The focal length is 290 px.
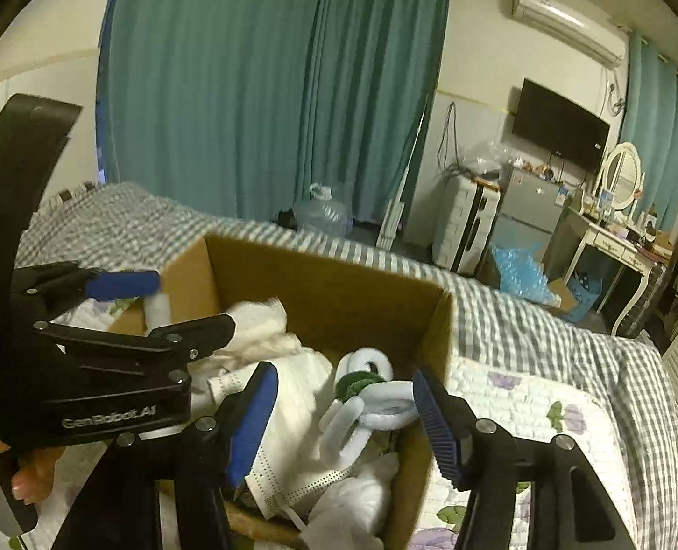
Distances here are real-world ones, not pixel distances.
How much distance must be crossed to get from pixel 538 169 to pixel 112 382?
80.43 inches

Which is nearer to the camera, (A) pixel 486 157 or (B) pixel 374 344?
(B) pixel 374 344

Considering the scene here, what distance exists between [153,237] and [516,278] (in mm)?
1442

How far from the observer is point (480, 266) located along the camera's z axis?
63.54 inches

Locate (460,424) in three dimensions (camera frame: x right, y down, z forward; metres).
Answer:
(0.037, 0.045, 0.073)

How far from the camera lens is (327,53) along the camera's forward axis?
1654mm

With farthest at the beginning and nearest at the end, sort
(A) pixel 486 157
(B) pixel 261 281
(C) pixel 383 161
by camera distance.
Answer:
(C) pixel 383 161
(A) pixel 486 157
(B) pixel 261 281

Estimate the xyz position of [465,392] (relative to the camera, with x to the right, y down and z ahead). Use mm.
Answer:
(132, 121, 262)

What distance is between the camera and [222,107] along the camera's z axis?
1.183 metres

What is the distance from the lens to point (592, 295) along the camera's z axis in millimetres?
1377

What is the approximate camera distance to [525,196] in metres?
1.379

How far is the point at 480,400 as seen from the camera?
0.830 feet

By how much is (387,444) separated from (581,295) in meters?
1.984

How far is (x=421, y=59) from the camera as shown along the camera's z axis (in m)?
1.540

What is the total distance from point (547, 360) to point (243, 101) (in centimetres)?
166.1

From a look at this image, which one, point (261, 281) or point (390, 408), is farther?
point (261, 281)

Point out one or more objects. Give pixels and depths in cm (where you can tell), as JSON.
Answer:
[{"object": "small fridge", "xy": [529, 205], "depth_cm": 139.4}, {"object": "white floral quilt", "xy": [533, 410], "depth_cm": 23.9}, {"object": "water jug", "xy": [323, 214]}, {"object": "dressing table", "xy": [627, 247]}, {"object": "white suitcase", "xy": [468, 224], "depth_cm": 155.0}, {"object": "face mask", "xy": [291, 485], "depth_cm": 12.3}]

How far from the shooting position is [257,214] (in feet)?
6.127
